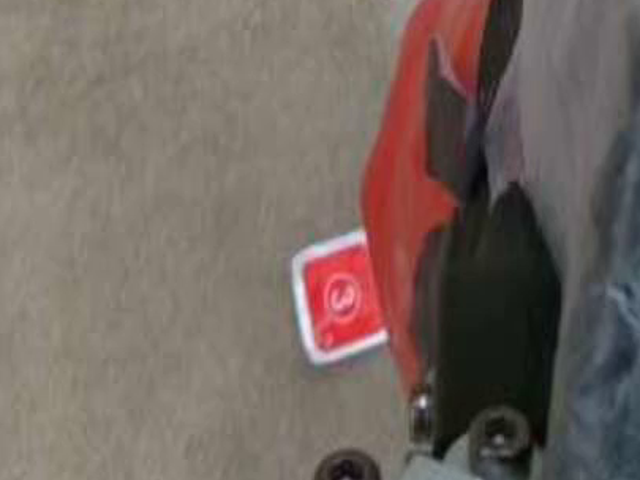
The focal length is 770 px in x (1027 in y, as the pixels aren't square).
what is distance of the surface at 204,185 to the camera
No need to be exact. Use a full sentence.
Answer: The camera sees the surface at 204,185 at a depth of 42 cm.
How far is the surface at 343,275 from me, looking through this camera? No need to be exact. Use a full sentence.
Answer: The estimated depth of the surface at 343,275 from the camera is 43 cm.
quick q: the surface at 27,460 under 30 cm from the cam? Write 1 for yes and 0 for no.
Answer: 0
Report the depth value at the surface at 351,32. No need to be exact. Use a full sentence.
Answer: Seen from the camera, the surface at 351,32 lies at a depth of 44 cm.
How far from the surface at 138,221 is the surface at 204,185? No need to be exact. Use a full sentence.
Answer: Going straight from the surface at 204,185 to the surface at 138,221 covers 4 cm.
